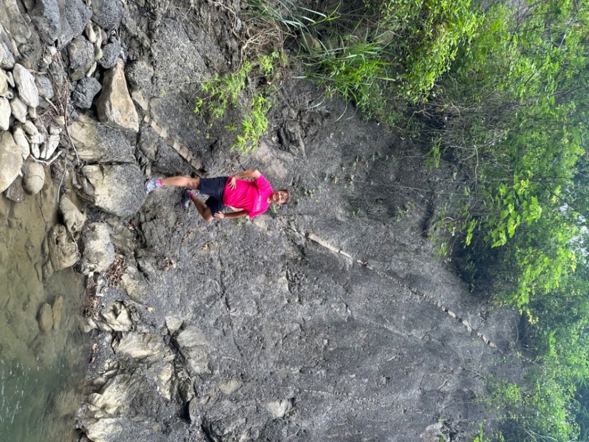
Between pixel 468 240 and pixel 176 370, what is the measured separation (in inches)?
163

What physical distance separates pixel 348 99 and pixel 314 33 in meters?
0.95

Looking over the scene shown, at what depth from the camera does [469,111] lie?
5352 millimetres

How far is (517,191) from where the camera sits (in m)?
5.23

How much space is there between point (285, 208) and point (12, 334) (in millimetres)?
3298

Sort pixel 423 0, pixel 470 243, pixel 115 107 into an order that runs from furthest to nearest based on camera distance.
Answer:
pixel 470 243 → pixel 423 0 → pixel 115 107

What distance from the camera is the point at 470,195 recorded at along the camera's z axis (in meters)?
5.79

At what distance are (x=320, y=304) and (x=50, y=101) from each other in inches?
159

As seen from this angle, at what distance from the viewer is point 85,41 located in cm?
342

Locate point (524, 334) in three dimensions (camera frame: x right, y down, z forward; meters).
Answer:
(4.42, 2.18, 7.54)

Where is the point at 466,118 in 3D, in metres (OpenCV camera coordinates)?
(2.38, -1.41, 5.43)

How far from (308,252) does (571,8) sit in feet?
15.7

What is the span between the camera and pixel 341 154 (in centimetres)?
563

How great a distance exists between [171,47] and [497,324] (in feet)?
22.6

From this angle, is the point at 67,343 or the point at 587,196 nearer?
the point at 67,343

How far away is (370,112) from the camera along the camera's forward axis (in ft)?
17.7

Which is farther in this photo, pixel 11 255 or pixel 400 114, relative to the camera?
pixel 400 114

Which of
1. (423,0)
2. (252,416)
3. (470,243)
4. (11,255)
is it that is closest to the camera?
(11,255)

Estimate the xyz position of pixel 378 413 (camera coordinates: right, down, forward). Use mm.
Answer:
(1342, 3086, 6297)

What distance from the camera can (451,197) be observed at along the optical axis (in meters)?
5.95

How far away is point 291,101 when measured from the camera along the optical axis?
5211 mm

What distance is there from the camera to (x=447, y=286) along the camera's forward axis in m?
6.48

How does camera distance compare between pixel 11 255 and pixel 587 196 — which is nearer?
pixel 11 255
